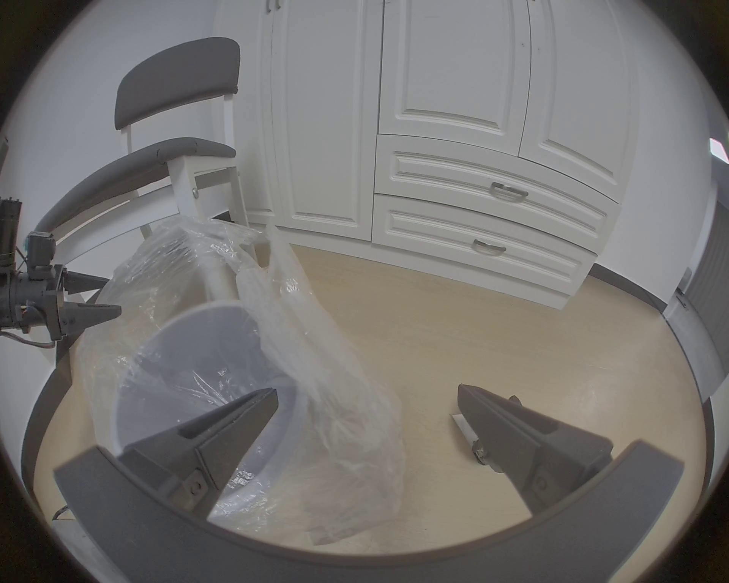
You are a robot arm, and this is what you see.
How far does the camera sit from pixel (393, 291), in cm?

It's 63.4 centimeters away.

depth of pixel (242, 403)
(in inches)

About 2.6 inches from the camera.

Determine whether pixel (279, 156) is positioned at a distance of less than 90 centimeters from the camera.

yes

